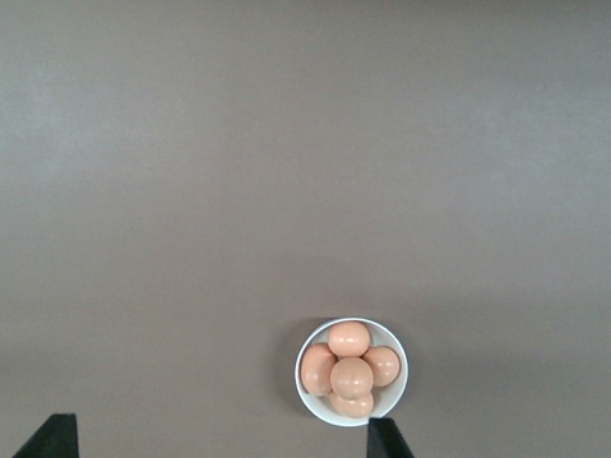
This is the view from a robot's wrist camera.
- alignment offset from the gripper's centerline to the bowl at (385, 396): right by 15.0 centimeters, then down by 14.0 centimeters
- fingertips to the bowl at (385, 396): 40.5 centimeters
